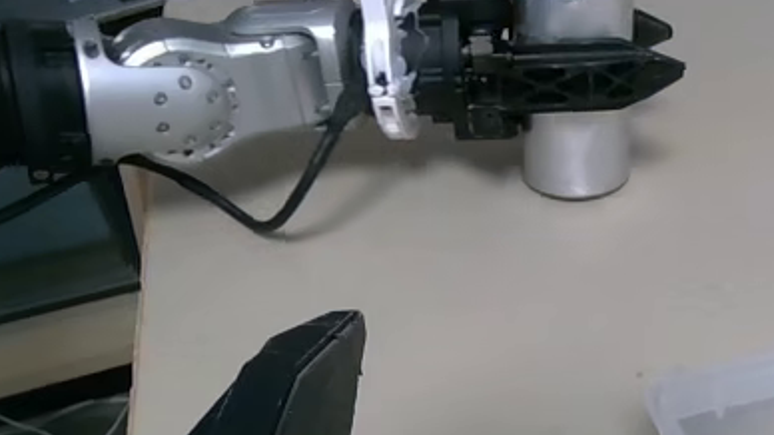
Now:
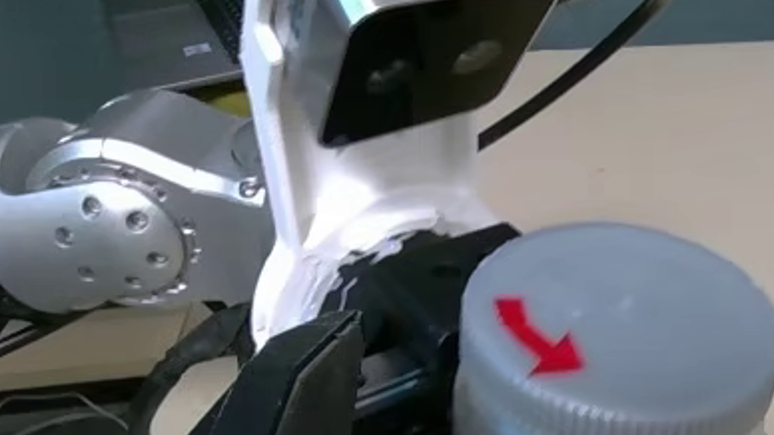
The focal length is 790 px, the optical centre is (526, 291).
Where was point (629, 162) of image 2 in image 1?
hidden
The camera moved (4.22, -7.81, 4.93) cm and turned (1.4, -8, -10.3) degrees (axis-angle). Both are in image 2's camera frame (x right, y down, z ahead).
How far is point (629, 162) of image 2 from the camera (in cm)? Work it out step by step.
Same point in image 1: hidden, so can't triangulate
Depth by eye ≈ 51.0 cm
